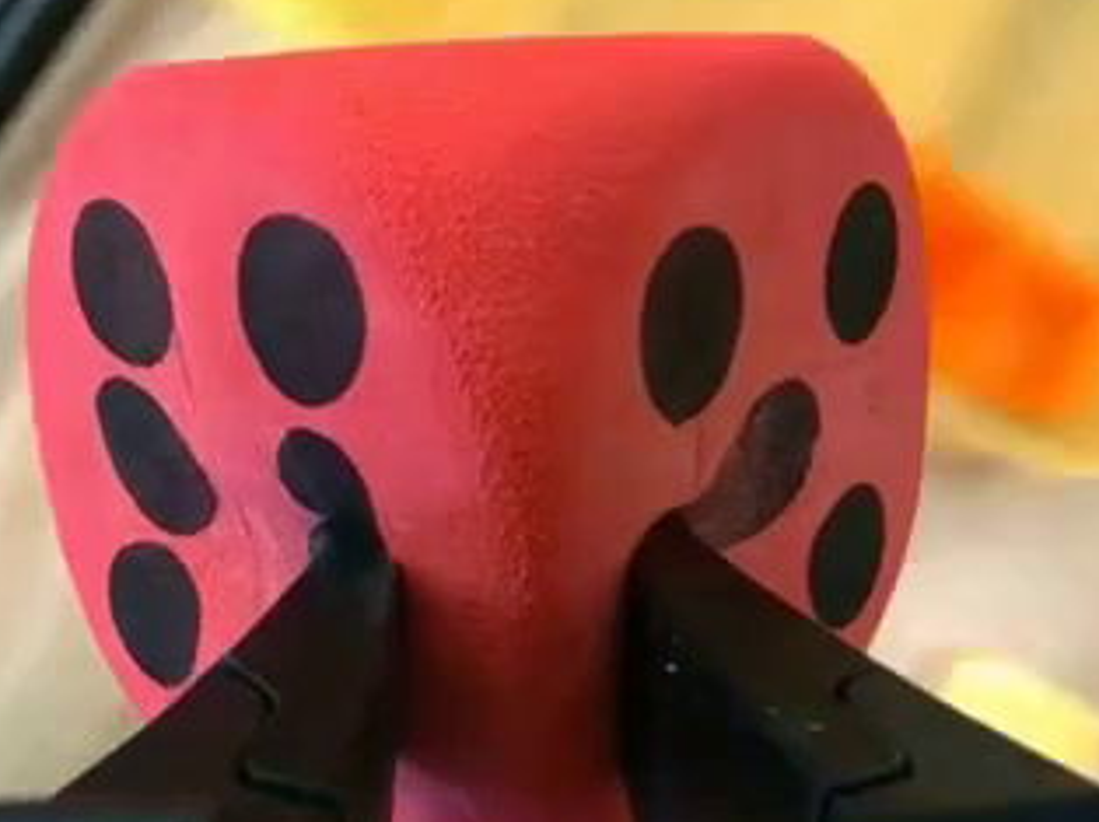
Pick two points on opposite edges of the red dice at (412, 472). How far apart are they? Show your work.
Actual size: about 10.1 cm
Edge pixels: (50, 492), (917, 446)
Size in pixels = sqrt((917 - 50)^2 + (492 - 446)^2) = 868 px
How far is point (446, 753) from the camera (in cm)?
9.4
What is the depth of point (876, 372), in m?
0.123
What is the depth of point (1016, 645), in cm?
26.4
